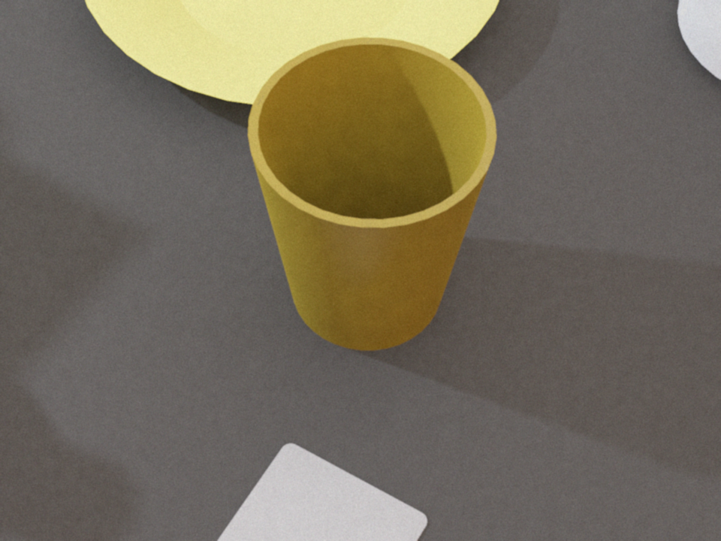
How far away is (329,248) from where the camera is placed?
0.436m

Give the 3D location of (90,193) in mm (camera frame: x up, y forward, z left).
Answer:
(29, 535, 100)

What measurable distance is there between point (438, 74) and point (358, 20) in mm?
129

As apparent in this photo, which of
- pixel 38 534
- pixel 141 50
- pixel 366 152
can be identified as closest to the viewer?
pixel 38 534

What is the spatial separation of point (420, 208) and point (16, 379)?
150 millimetres

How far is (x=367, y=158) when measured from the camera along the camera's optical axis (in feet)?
1.634

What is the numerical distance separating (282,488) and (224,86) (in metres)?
0.162

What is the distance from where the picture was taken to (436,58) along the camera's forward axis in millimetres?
458

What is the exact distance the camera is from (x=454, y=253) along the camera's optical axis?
467mm

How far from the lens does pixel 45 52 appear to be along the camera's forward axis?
0.574 m

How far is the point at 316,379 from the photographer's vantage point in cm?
49.1

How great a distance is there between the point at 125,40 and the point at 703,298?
238mm

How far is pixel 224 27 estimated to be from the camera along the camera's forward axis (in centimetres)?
57.8

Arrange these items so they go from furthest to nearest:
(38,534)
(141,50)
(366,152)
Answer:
1. (141,50)
2. (366,152)
3. (38,534)

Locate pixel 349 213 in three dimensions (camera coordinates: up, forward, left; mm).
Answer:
(21, 517, 4)

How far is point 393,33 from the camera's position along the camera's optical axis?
57.3 cm

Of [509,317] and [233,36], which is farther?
[233,36]

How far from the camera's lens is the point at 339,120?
1.584ft

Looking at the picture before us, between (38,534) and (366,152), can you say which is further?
(366,152)

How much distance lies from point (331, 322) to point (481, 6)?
0.159 m

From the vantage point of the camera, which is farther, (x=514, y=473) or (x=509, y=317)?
(x=509, y=317)

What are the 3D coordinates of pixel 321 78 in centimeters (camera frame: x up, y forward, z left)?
(6.2, 46.6, 1.3)

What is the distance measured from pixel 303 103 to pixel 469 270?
93mm
